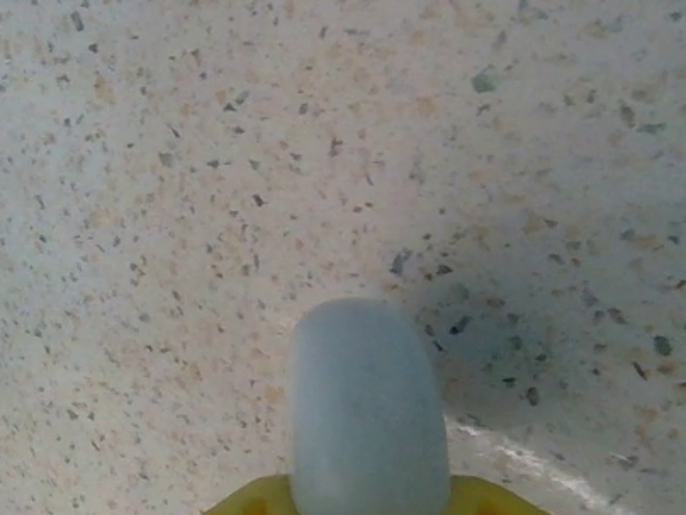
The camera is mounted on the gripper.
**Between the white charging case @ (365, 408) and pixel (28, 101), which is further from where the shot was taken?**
Pixel (28, 101).

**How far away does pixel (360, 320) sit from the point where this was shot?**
89 mm.

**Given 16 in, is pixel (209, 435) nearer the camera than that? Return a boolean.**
True

